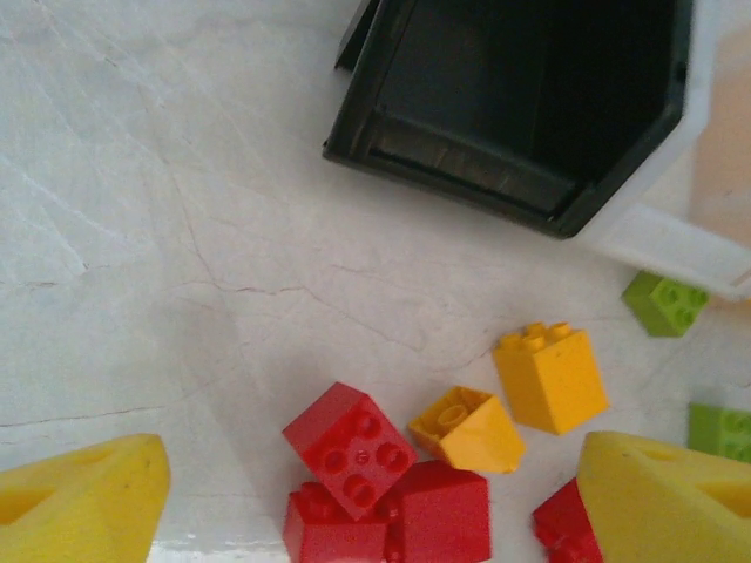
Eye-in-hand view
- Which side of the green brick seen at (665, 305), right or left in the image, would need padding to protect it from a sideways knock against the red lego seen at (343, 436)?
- Left.
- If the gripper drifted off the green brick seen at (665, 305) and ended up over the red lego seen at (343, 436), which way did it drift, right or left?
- Left.
